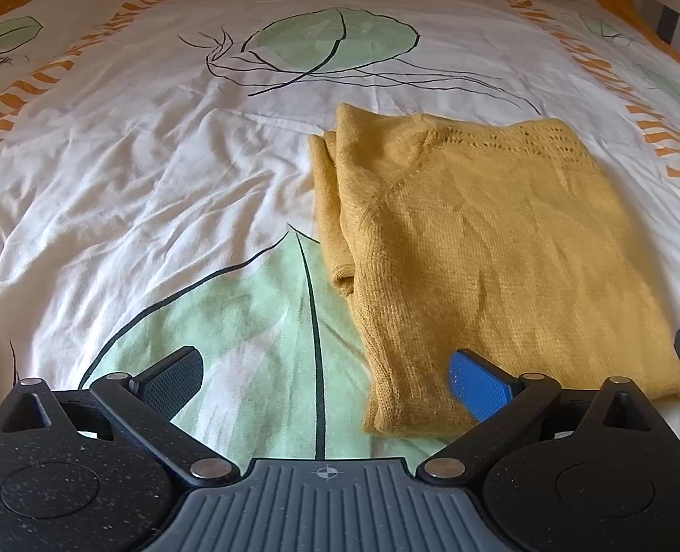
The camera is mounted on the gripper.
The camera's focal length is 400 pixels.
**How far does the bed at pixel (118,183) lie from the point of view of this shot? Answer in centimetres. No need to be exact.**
26 cm

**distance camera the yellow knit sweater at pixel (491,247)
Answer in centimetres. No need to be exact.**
19 cm

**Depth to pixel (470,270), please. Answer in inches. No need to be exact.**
7 in

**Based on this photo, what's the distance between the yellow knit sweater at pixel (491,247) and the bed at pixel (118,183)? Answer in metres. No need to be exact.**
0.26 m

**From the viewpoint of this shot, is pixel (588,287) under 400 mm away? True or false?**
true

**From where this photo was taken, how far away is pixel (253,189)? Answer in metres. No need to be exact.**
0.26 m

